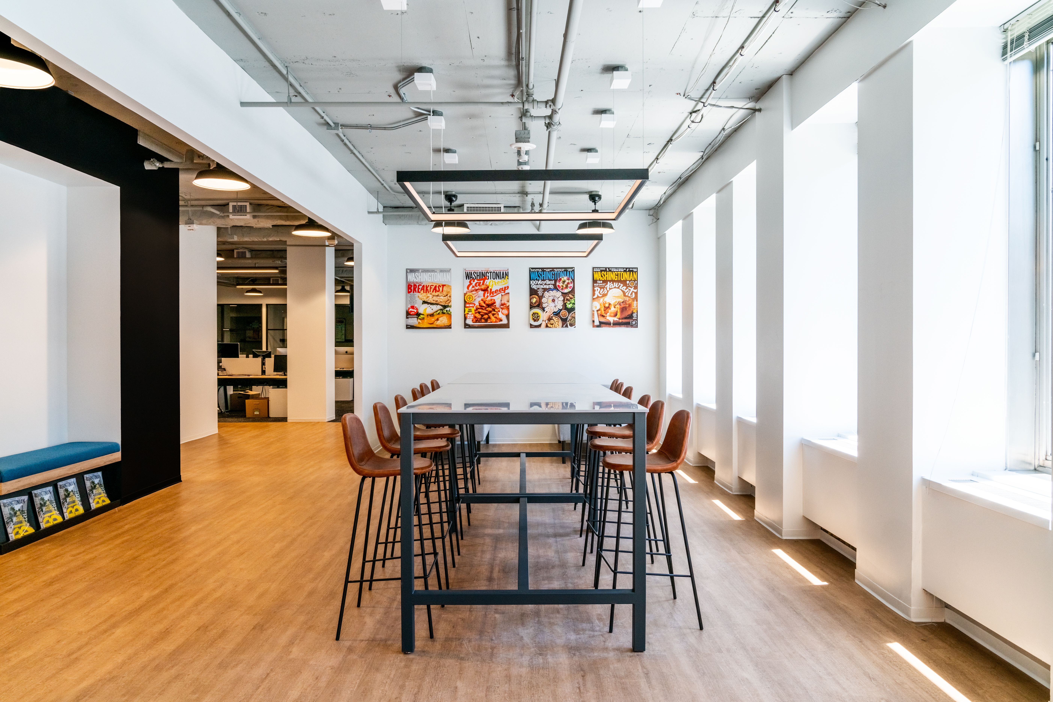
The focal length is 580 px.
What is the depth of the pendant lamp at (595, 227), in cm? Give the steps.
Edge pixels: (576, 229), (614, 229)
Physical size ~ 37.1 cm
Size in pixels = 614 - 576 = 38 px
Depth = focal length * physical size / size in pixels = 580 * 37.1 / 38 = 566.3 cm
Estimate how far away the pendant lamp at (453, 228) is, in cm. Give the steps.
Edge pixels: (431, 228), (470, 228)
Physical size ~ 37.5 cm
Size in pixels = 470 - 431 = 39 px
Depth = focal length * physical size / size in pixels = 580 * 37.5 / 39 = 557.7 cm
